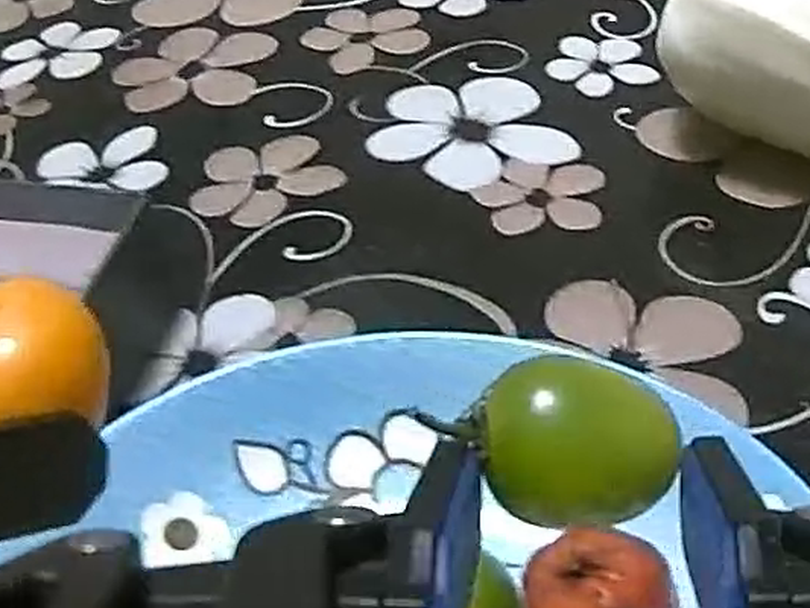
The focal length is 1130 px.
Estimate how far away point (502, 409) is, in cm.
14.7
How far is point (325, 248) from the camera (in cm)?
36.3
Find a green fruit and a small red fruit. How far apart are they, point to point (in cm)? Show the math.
Green fruit: pixel (584, 447), depth ≈ 14.3 cm
Small red fruit: pixel (593, 590), depth ≈ 22.0 cm
Difference across the image ≈ 4.8 cm
Depth difference = 22.0 - 14.3 = 7.7 cm
Total distance = √(difference across the image² + depth difference²) = √(4.8² + 7.7²) = 9.1 cm
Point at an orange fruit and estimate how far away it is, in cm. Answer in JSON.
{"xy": [26, 350], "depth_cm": 17.0}
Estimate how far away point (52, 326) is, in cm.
17.5
